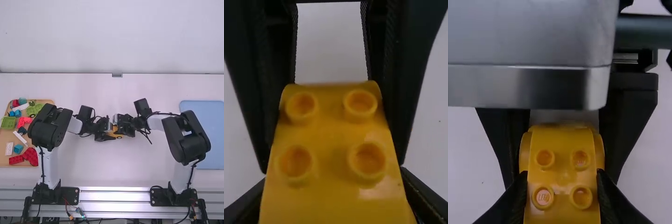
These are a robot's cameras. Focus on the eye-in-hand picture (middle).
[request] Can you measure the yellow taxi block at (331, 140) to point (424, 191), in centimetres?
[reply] 4.1
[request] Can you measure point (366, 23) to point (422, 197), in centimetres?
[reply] 7.4
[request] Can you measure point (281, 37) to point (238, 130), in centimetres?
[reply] 7.7
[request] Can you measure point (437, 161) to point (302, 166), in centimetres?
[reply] 9.2
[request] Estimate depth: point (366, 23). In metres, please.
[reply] 0.083
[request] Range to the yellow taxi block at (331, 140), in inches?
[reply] 2.0
